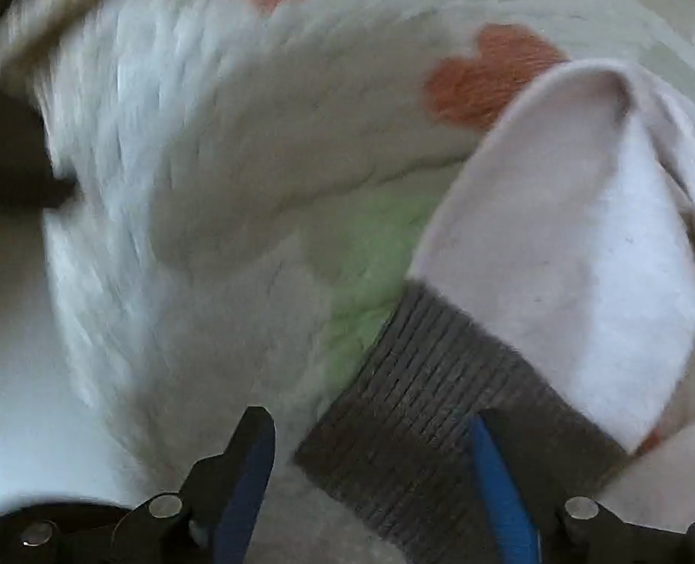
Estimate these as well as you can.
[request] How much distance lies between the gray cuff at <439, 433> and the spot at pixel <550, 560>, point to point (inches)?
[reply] roughly 2.2 inches
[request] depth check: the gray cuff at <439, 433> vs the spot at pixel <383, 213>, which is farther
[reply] the spot at pixel <383, 213>
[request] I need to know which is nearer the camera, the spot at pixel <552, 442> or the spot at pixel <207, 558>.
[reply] the spot at pixel <207, 558>
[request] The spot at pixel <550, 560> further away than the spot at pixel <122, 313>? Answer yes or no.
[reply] no
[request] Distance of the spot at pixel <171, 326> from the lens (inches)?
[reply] roughly 5.3 inches
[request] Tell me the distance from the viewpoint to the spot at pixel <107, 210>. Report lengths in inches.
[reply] roughly 5.9 inches
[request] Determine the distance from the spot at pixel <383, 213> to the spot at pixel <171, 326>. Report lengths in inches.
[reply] roughly 2.9 inches
